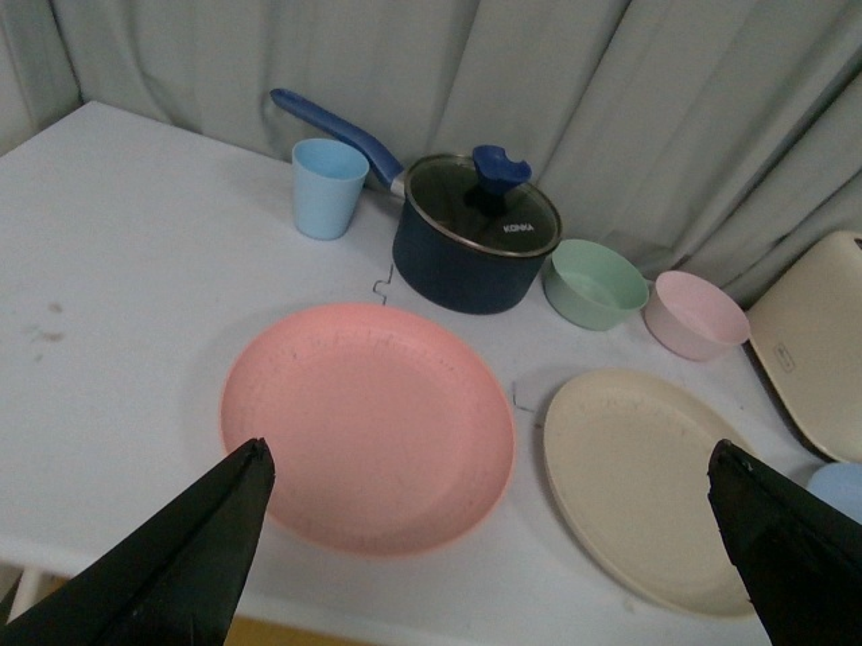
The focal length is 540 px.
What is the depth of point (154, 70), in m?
0.577
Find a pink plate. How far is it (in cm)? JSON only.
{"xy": [384, 420], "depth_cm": 43.3}
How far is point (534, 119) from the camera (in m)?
0.553
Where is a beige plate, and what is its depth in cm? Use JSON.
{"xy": [629, 440], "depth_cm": 49.4}
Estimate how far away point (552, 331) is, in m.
0.579
